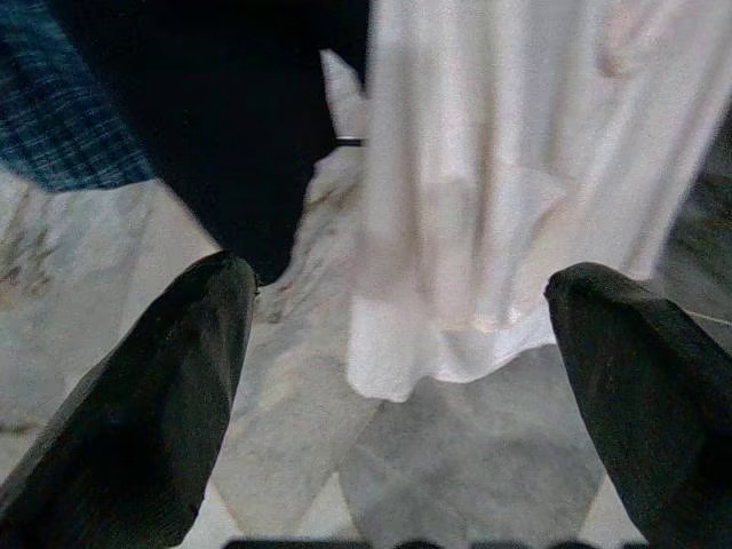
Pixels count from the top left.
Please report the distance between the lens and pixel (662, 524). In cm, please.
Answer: 6.5 cm
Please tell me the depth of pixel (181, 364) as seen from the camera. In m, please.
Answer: 0.063 m
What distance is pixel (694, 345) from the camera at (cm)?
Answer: 6.5 cm
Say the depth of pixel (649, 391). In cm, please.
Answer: 6.7 cm
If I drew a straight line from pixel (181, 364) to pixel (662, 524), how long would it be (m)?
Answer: 0.071 m
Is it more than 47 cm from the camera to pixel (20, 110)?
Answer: no
